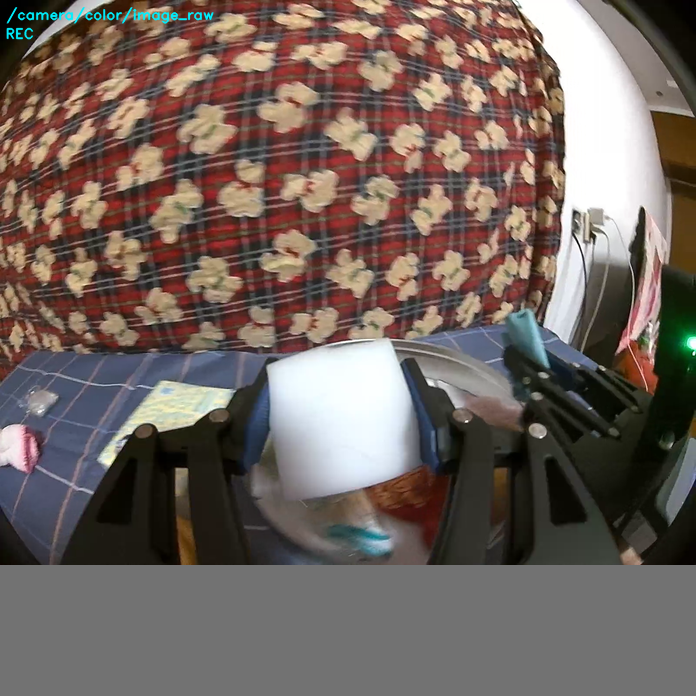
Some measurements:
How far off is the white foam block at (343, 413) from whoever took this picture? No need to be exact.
The camera is 3 inches from the white foam block at (343, 413).
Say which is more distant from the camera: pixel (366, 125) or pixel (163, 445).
Pixel (366, 125) is further away.
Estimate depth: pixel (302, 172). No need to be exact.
About 13 inches from the camera.
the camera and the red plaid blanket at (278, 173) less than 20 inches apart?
Yep
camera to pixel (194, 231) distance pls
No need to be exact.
12 inches or so.
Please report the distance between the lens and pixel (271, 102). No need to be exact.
11 inches.
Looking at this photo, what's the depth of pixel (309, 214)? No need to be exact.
About 14 inches.
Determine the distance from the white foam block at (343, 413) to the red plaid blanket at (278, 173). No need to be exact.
Looks like 12 inches.
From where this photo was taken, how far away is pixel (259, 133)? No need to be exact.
Pixel (259, 133) sits about 11 inches away.
